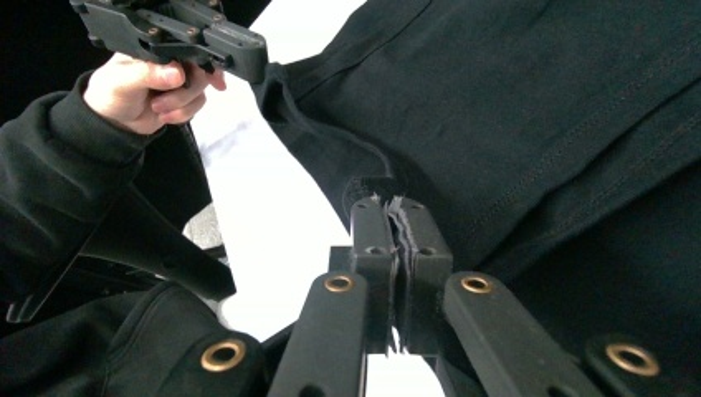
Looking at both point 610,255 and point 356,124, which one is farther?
point 356,124

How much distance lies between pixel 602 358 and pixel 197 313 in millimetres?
364

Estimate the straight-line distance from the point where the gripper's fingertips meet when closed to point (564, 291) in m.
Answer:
0.065

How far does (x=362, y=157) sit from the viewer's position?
217 mm

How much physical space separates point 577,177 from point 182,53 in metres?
0.230

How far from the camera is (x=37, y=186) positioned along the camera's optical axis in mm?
318

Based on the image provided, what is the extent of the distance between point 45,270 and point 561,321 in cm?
47.2

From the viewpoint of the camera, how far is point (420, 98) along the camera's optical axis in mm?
217

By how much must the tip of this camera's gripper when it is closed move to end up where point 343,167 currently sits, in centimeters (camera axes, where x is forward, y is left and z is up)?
(11.2, 1.3, 2.6)

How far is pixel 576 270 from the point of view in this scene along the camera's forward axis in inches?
4.63

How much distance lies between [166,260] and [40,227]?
0.159m

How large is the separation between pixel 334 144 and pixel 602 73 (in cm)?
14.4

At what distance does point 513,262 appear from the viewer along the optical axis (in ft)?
0.433

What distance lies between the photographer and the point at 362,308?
0.064 metres

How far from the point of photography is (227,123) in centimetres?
40.4

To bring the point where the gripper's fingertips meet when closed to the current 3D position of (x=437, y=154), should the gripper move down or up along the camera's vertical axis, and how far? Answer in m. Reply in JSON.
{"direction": "up", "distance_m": 0.030}

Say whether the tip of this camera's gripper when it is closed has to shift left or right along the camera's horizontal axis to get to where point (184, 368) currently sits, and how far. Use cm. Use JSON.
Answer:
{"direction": "left", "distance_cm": 3.3}

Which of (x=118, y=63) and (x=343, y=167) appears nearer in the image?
(x=343, y=167)

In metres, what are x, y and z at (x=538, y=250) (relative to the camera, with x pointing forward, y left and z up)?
(0.127, -0.067, -0.018)

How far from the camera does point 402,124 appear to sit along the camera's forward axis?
0.216m

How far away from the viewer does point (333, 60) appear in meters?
0.282

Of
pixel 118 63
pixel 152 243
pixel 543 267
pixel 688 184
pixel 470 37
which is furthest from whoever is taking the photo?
pixel 152 243

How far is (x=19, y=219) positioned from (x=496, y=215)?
1.328 feet

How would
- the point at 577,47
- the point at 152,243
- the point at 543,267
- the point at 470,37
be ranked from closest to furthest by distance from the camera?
the point at 543,267, the point at 577,47, the point at 470,37, the point at 152,243

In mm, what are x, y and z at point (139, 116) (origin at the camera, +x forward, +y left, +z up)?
(305, 180, 70)

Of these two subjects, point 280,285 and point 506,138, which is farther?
point 280,285

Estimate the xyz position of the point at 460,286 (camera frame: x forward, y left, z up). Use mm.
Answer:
(69, -21, -17)
